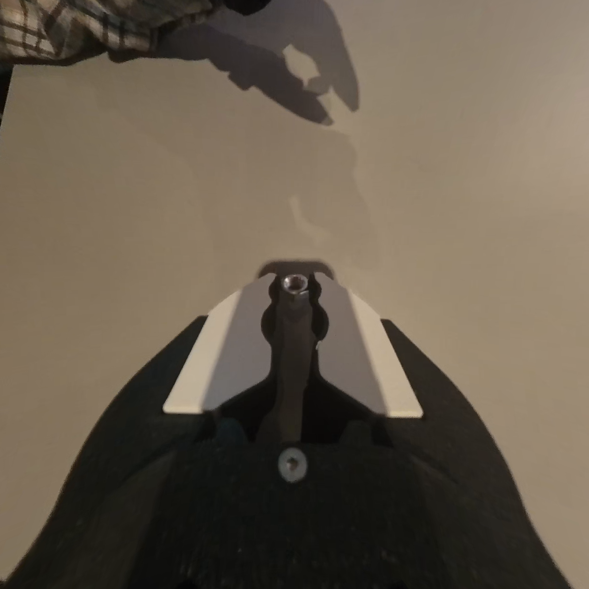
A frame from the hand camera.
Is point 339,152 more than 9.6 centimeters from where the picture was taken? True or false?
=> True
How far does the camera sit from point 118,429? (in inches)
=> 2.3 inches
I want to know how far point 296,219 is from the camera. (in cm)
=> 16.3 centimeters
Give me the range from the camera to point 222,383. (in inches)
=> 2.7 inches
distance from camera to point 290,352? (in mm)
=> 145 millimeters
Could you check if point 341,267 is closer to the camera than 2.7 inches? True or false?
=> False
